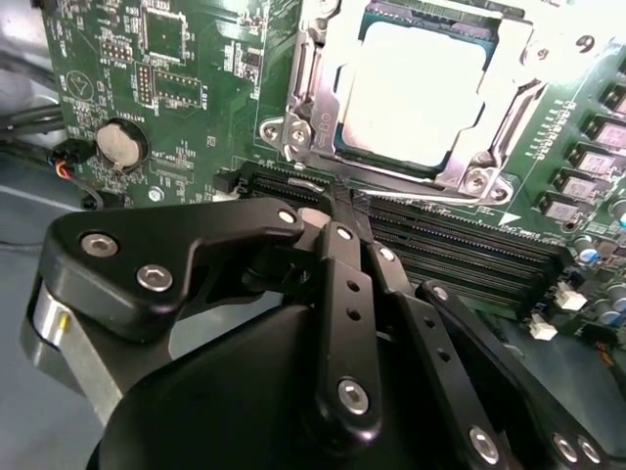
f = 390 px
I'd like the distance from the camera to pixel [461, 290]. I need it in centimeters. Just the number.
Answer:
18.2
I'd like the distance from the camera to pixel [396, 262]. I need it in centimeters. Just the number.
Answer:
12.3
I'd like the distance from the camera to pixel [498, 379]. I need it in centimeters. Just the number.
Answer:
9.2
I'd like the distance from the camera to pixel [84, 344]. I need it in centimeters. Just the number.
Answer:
6.7
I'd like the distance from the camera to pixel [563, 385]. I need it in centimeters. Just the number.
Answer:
16.6
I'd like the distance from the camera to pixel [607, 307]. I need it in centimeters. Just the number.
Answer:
16.7
